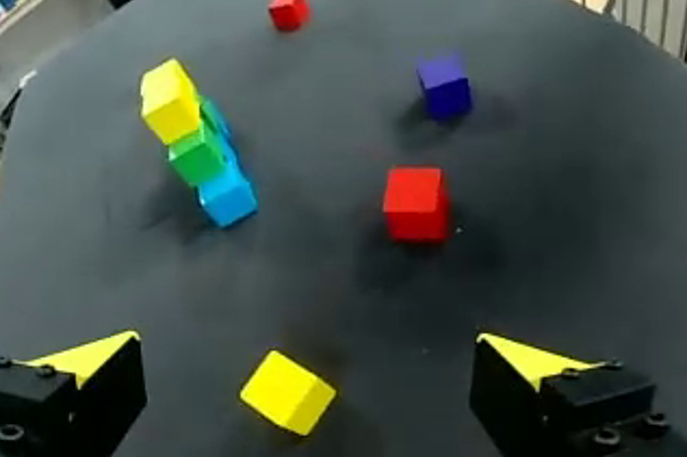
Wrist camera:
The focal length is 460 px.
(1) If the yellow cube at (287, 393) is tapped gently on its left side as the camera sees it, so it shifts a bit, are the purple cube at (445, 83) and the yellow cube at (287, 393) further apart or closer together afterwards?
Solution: closer together
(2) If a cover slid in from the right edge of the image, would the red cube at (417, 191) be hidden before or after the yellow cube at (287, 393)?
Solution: before
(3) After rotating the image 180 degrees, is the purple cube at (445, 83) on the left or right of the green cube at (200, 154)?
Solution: left
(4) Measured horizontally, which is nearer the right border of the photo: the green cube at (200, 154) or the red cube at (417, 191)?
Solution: the red cube
